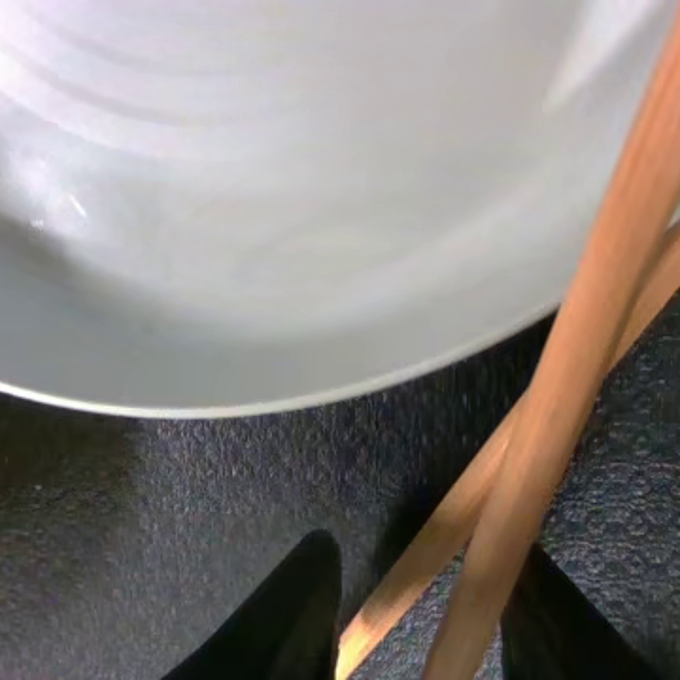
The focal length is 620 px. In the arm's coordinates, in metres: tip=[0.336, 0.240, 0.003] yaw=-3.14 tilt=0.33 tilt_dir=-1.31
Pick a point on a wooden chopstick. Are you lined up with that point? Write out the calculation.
Wooden chopstick: pixel (444, 535)
Spot straight below the gripper: (417, 551)
Offset right in the image ≈ 0.004 m
Offset up in the image ≈ 0.004 m
Image right, in the arm's axes = (cos(yaw), sin(yaw)) = (cos(-3.14), sin(-3.14)) = (-1.000, -0.002)
Image up, in the arm's axes = (-sin(yaw), cos(yaw)) = (0.002, -1.000)
Move = offset right · image right + offset up · image up = 0.004 · (-1.000, -0.002) + 0.004 · (0.002, -1.000) = (-0.004, -0.004) m
New position = tip + move = (0.336, 0.240) + (-0.004, -0.004) = (0.332, 0.236) m
Length of the move = √((-0.004)² + (-0.004)²) = 0.006 m
Lined up (within 0.02 m)? 0.006 < 0.02, so yes
